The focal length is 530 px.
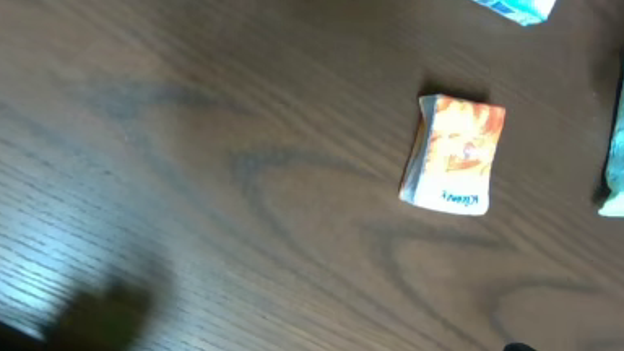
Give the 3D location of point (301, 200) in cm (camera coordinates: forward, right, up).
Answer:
(35.9, -0.9, -1.7)

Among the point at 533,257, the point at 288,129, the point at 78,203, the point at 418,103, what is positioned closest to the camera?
the point at 78,203

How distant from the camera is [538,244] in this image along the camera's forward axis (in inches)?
16.48

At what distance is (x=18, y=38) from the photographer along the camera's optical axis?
0.298 m

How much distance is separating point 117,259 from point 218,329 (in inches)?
3.22

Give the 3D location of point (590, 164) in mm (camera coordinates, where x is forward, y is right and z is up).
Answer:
(429, 206, 8)

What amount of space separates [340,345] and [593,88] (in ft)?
0.877

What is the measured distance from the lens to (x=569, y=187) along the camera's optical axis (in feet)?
1.392

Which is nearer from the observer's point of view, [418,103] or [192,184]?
[192,184]

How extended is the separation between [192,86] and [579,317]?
340mm

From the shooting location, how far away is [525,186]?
0.413 m

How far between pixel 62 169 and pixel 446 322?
11.32 inches

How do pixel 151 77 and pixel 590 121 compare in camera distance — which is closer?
pixel 151 77

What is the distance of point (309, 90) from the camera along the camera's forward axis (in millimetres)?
357

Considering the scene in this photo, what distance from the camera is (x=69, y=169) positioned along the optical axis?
0.311 m

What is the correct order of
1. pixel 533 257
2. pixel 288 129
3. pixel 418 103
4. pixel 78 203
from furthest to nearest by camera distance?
pixel 533 257, pixel 418 103, pixel 288 129, pixel 78 203

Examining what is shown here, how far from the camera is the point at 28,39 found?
300 mm

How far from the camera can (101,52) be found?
12.36 inches

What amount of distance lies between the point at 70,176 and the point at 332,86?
180 mm

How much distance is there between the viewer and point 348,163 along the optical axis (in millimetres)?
368

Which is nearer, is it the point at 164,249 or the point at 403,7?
the point at 164,249

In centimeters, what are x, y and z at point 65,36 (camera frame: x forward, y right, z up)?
(30.7, -15.1, 8.6)

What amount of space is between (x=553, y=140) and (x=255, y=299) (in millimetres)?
248
